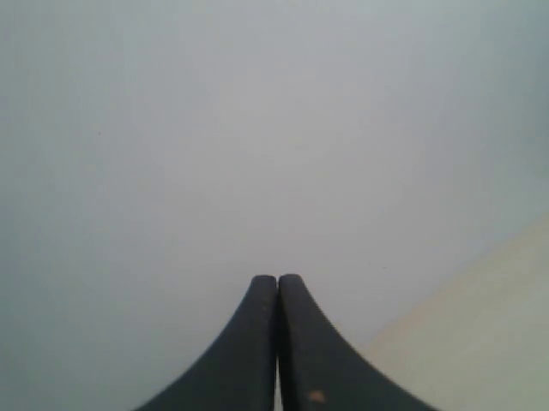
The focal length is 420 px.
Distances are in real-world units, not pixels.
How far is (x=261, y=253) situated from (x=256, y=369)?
509 mm

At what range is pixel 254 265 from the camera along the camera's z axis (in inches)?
22.72

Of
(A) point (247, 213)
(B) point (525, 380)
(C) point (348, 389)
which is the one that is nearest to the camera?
(C) point (348, 389)

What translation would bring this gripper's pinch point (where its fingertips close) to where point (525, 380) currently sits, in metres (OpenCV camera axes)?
(0.241, 0.151, 0.290)

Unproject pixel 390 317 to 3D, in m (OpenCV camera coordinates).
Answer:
(0.176, 0.192, 0.637)

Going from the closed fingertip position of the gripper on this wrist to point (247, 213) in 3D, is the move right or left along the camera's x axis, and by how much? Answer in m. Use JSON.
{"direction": "left", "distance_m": 0.036}

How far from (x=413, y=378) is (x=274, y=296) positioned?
0.500 metres

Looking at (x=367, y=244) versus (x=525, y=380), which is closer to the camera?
(x=525, y=380)

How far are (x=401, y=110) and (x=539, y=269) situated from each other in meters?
0.273

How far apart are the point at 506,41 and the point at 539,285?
0.337 m

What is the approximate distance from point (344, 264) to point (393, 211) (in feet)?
0.341

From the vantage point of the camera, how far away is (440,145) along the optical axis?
2.004 feet

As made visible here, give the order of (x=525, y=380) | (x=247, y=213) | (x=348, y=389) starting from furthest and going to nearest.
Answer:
1. (x=247, y=213)
2. (x=525, y=380)
3. (x=348, y=389)

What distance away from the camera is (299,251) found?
23.45 inches

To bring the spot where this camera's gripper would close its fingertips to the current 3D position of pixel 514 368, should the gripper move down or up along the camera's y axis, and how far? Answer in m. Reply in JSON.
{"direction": "down", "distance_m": 0.149}

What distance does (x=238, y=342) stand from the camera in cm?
8.3

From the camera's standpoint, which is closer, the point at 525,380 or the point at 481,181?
the point at 525,380

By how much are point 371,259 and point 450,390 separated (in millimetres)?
197

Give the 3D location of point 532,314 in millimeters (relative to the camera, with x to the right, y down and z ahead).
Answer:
(293, 142, 483)

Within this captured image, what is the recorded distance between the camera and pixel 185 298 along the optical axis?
22.37 inches

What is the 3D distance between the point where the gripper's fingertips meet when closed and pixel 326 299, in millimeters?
516

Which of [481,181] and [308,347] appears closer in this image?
[308,347]

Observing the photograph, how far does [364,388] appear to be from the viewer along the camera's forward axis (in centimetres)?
6.7

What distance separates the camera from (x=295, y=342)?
3.28 inches

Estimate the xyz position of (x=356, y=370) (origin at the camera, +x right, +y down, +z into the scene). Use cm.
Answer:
(1.4, 3.1, 7.3)

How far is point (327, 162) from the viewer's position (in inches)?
23.00

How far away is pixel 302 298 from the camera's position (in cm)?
10.4
